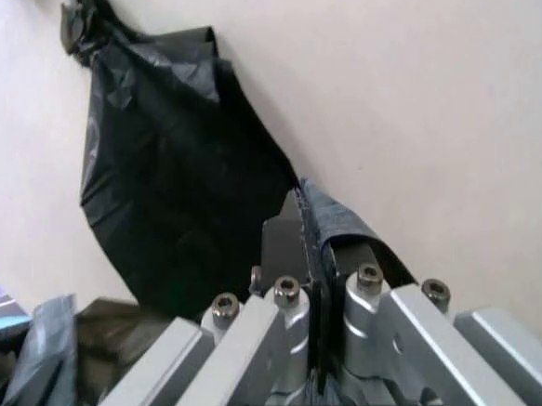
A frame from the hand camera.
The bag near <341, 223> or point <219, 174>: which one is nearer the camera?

bag near <341, 223>

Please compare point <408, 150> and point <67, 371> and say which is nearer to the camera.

point <67, 371>

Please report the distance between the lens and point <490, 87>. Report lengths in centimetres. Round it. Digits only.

37

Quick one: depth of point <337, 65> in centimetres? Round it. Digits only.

39

